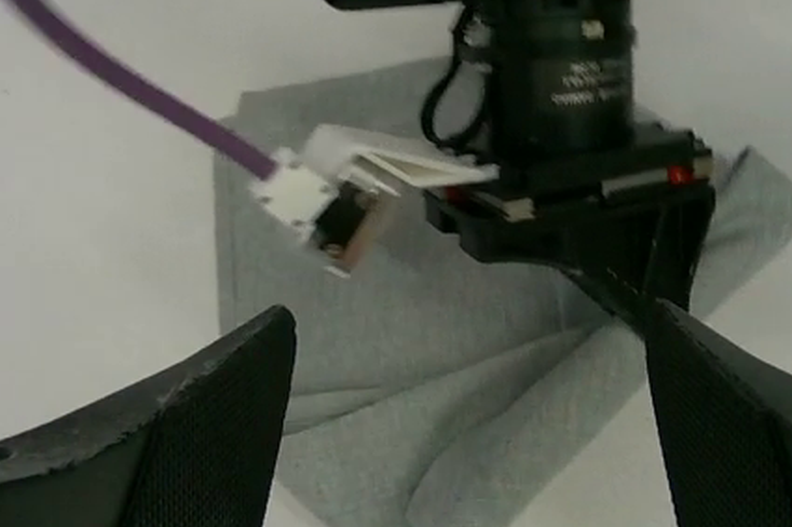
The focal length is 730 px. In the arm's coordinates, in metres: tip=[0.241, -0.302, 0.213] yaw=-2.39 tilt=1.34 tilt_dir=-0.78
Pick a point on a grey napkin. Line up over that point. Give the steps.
Grey napkin: pixel (455, 378)
Going straight down, the gripper lands at: (540, 461)
Error right in the image ≈ -0.040 m
Error up in the image ≈ 0.040 m
Image right, in the arm's axes = (cos(yaw), sin(yaw)) = (cos(-2.39), sin(-2.39)) = (-0.731, -0.683)
Image up, in the arm's axes = (-sin(yaw), cos(yaw)) = (0.683, -0.731)
Move = error right × image right + error up × image up = -0.040 × (-0.731, -0.683) + 0.040 × (0.683, -0.731) = (0.057, -0.002) m
New position = tip + move = (0.241, -0.302) + (0.057, -0.002) = (0.298, -0.304) m
Distance to move = √(0.057² + (-0.002)²) = 0.057 m
Lined up before the move (within 0.02 m)? 0.057 ≥ 0.02, so no
